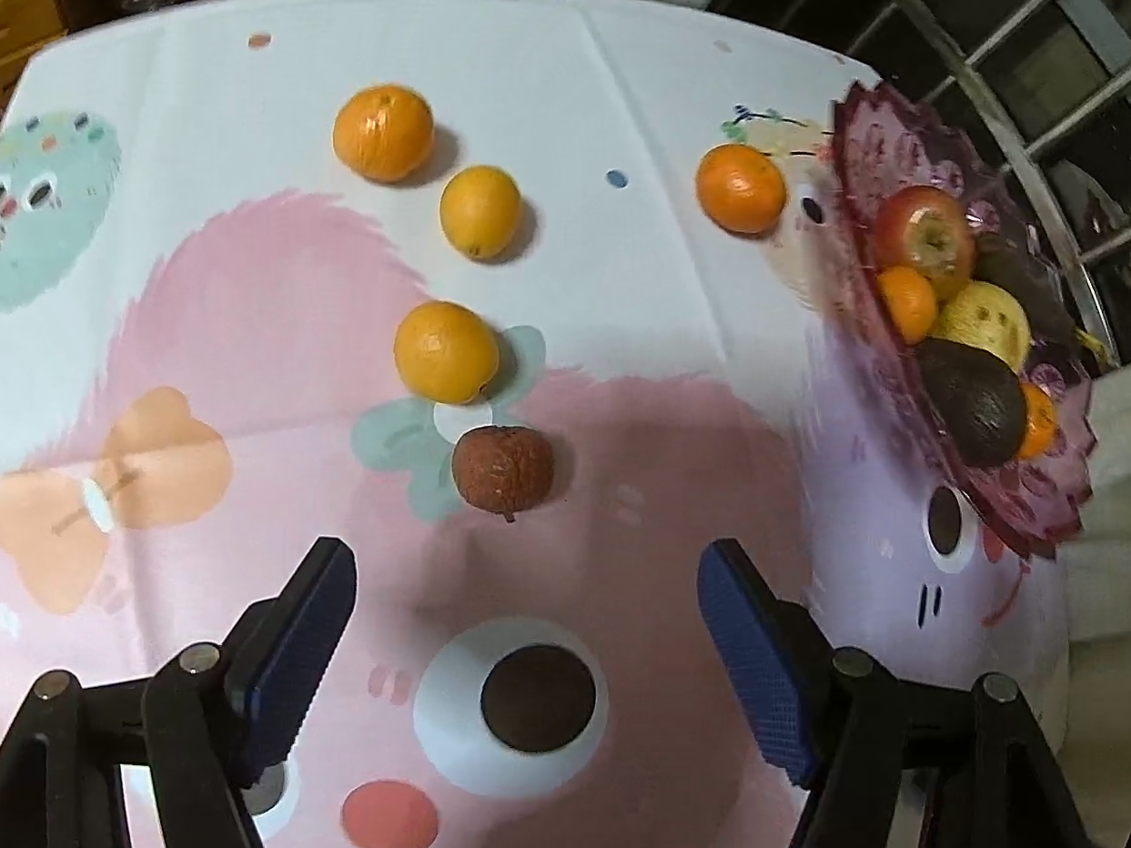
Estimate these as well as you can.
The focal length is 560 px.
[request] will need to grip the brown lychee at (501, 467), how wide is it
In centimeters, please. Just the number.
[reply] 3.3
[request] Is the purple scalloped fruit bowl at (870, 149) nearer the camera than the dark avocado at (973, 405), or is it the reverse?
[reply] dark avocado
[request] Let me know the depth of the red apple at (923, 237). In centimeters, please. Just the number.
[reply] 22.8
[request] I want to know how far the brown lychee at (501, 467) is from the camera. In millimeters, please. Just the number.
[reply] 171
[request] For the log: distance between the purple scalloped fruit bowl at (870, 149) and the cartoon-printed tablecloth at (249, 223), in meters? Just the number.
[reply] 0.320
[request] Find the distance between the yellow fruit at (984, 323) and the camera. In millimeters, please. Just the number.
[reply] 220
